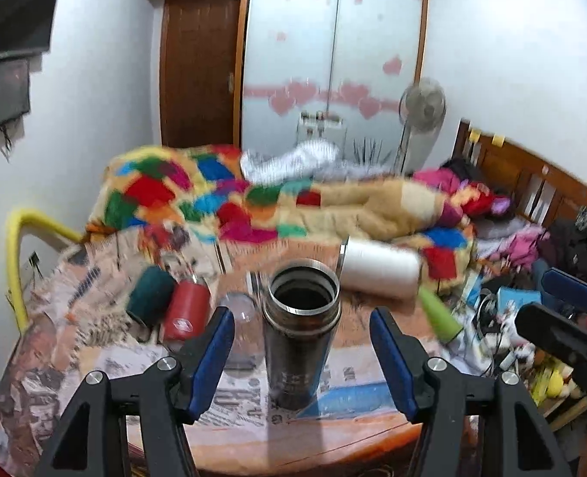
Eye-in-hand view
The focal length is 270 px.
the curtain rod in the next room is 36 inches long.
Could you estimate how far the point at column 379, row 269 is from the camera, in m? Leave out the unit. 0.419
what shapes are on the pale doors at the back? they have pink hearts on them.
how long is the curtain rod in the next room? it's 36 inches long.
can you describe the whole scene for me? a dark, shiny tumbler stands in the middle of a patterned surface, with red, dark green and clear items to its left and a white rounded object behind it. Further back there's a colourful patchwork-like blanket, a standing fan and pale doors with pink hearts. Black gripper parts come in from the bottom and right edges.
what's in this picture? a black gripper is reaching toward a dark metallic tumbler standing among other items on a patterned surface in a cluttered room.
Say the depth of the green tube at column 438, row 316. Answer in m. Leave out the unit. 0.573
